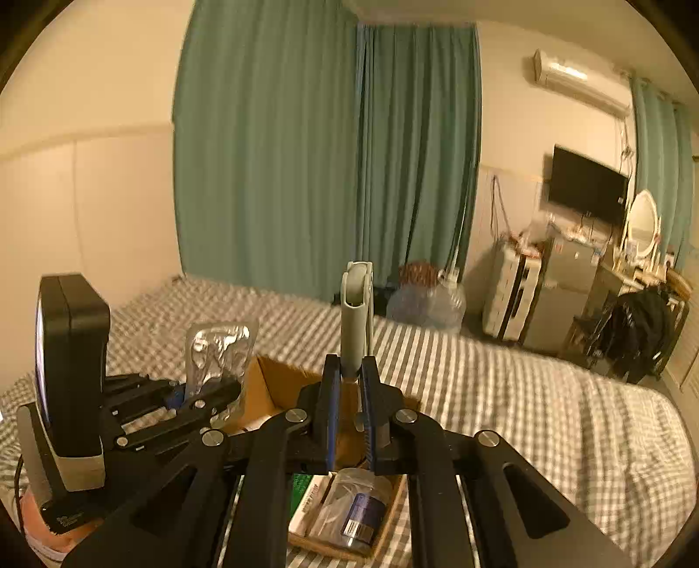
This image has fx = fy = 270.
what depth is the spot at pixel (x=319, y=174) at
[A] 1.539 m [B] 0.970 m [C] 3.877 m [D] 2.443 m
A
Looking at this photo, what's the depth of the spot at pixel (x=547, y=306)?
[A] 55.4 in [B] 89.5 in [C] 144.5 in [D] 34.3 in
A
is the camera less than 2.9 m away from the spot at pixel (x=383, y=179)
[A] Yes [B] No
A
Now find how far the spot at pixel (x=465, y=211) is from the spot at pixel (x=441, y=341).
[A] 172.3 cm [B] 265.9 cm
A
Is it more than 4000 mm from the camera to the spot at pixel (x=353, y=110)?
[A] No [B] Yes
A
